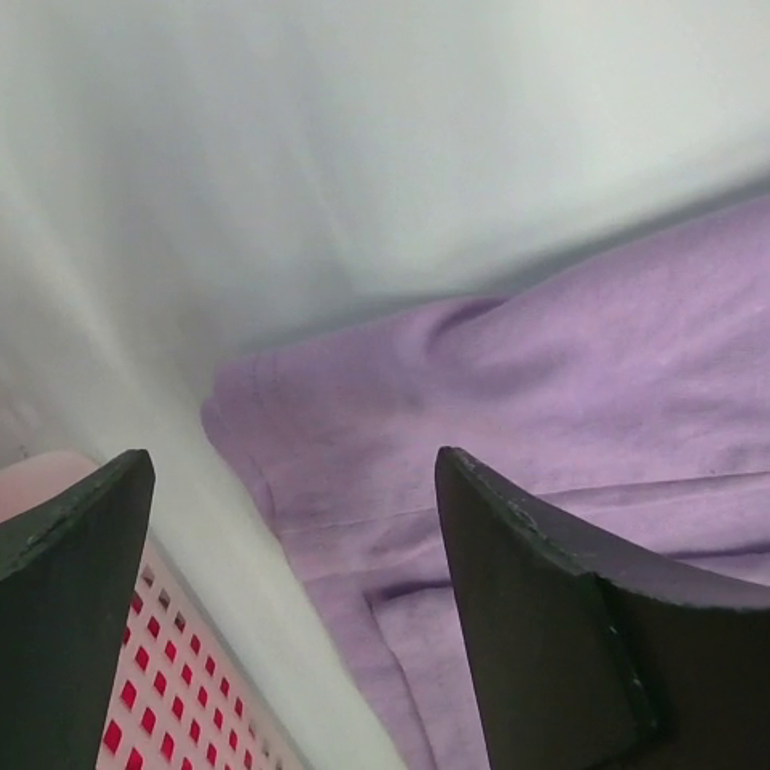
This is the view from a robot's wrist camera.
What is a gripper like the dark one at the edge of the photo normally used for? It is used for grasping and moving objects.
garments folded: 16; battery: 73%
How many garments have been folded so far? 16 garments
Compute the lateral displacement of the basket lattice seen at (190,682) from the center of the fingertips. left by 33 millimeters
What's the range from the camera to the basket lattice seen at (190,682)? 200 millimeters
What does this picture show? A piece of purple fabric lies on a pale surface beside a pink perforated container, with two dark gripper fingers in the foreground.
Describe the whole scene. A purple cloth with folds and seams lies across the right side of a smooth, whitish surface. At the lower left is part of a pale pink container with rows of holes that show red through them. Two dark gripper fingers reach in from the bottom of the view.
